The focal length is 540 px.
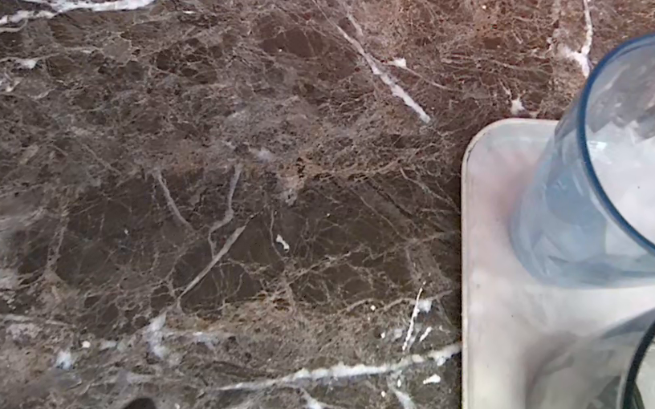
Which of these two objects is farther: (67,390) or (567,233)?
(67,390)

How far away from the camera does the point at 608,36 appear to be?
0.332 metres

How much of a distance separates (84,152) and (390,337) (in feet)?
0.646

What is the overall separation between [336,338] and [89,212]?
14.9cm

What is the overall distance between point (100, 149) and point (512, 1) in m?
0.270

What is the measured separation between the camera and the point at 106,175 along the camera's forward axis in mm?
332

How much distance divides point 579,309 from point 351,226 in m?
0.134

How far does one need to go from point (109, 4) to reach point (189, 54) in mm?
62

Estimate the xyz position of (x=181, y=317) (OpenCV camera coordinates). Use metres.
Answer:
(-0.072, 0.052, 0.310)

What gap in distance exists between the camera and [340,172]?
0.323 meters

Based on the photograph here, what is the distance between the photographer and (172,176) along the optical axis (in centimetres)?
32.9

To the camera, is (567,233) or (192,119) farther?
(192,119)

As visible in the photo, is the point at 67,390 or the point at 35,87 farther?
the point at 35,87

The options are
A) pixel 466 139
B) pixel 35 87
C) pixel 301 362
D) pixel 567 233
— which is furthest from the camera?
pixel 35 87

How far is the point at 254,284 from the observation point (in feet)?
1.022

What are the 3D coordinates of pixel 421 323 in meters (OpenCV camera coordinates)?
(0.052, 0.058, 0.300)

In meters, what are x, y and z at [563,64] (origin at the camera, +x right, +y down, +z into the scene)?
(0.155, -0.086, 0.330)

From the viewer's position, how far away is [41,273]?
1.053 ft

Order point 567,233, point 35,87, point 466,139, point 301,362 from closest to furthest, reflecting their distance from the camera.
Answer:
1. point 567,233
2. point 301,362
3. point 466,139
4. point 35,87

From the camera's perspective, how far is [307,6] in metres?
0.351

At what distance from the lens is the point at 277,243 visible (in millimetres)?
315

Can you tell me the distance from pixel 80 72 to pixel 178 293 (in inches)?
5.53

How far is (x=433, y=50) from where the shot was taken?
0.338m
